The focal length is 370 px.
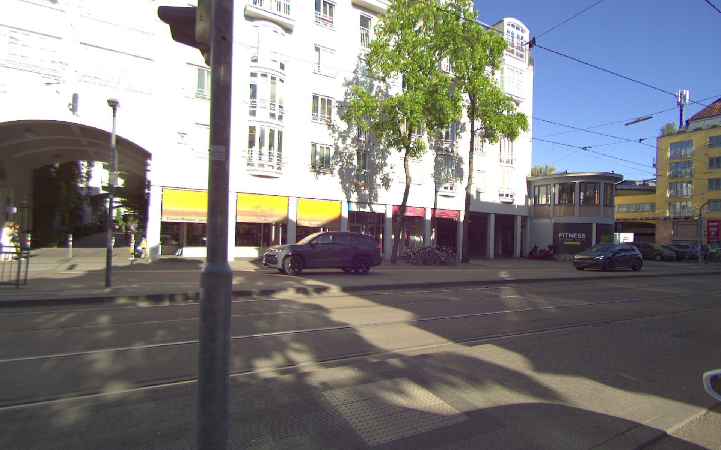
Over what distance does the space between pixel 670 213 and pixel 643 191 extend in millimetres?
10289

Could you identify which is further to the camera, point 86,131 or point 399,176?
point 399,176

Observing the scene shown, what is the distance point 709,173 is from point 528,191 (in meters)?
37.2

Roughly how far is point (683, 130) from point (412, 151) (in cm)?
5311

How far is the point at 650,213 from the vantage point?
56074 mm

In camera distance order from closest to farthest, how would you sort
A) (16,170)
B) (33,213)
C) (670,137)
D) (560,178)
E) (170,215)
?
1. (170,215)
2. (16,170)
3. (33,213)
4. (560,178)
5. (670,137)

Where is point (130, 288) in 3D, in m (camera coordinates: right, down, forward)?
(-5.27, 1.33, 8.38)

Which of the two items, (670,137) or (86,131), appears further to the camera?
(670,137)

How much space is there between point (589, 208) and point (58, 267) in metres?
32.6

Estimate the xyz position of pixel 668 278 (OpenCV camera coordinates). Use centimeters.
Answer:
(1351, 215, 1637)

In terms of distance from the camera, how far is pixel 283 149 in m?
20.4

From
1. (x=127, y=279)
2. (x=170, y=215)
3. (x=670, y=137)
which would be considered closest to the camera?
(x=127, y=279)

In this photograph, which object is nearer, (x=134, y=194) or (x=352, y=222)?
(x=352, y=222)

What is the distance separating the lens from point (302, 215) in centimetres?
2112

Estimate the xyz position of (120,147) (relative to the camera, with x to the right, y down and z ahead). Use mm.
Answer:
(-13091, -4157, 19965)

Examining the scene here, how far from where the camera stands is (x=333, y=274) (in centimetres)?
1292

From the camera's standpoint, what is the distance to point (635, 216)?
56.8 m

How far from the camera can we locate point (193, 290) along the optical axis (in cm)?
861

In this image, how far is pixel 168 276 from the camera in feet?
37.7

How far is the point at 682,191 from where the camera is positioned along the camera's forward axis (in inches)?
2052

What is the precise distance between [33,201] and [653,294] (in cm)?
3261

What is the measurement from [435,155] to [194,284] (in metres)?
20.2

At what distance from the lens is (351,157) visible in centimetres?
2266
